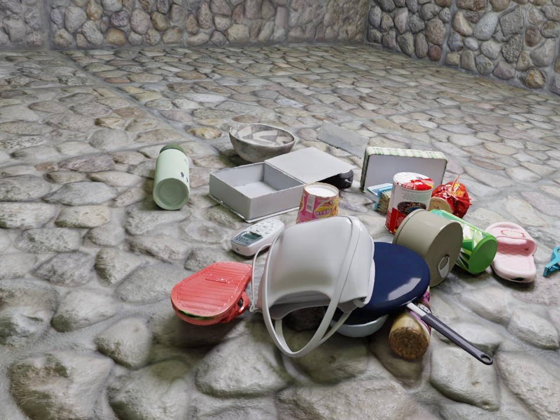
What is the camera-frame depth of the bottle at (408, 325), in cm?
84.7
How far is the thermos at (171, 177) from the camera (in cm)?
121.7
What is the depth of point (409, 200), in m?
1.115
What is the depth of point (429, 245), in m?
0.945
